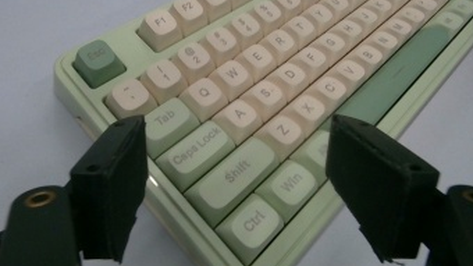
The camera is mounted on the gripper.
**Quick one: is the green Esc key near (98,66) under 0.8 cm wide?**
no

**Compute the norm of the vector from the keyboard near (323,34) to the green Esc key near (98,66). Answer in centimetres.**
~13.1 cm

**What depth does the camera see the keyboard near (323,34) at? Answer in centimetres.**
~18.2 cm

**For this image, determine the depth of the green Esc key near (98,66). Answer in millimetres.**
~139 mm

